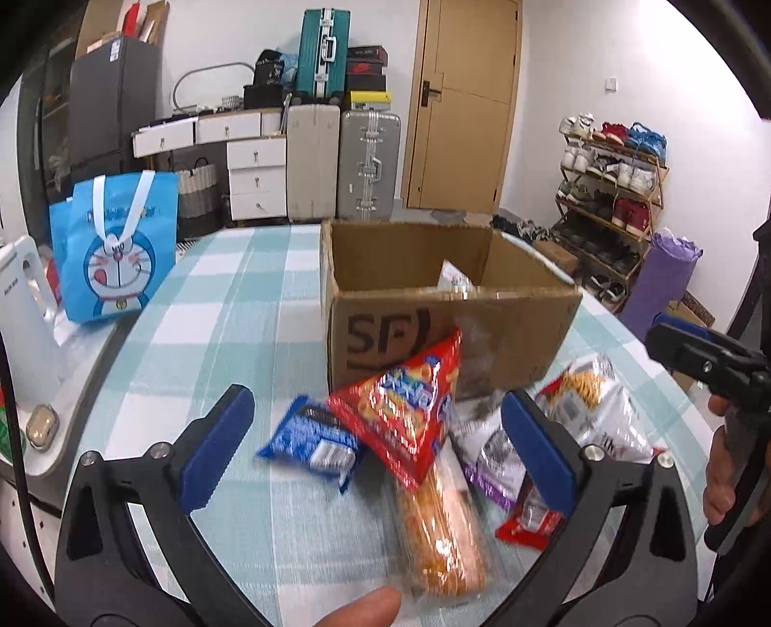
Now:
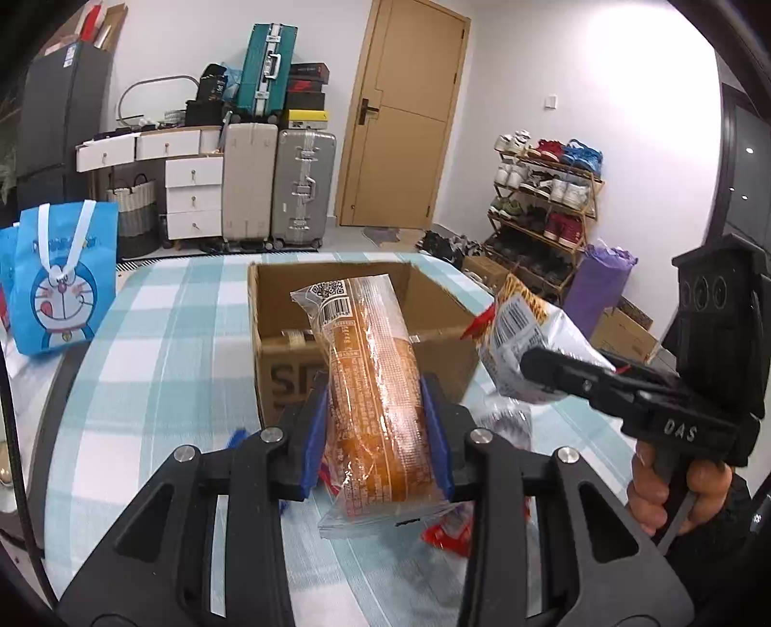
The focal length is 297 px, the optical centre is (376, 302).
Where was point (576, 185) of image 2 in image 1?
[642, 170]
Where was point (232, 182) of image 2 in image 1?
[296, 162]
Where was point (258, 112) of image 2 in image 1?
[319, 94]
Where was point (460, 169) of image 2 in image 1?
[526, 153]
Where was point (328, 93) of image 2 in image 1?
[389, 75]
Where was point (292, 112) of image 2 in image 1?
[354, 94]
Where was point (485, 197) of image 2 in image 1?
[551, 182]
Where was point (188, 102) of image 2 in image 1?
[246, 87]
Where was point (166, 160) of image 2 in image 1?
[227, 143]
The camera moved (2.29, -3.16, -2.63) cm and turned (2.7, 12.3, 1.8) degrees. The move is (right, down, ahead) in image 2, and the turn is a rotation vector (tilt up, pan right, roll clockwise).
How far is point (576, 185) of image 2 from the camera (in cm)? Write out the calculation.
In image 1: (642, 170)
Lens distortion: too large to triangulate
Depth by eye ~ 153.9 cm
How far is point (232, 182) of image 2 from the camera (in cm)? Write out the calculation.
In image 1: (296, 162)
Lens distortion: too large to triangulate
Depth by eye ~ 193.6 cm
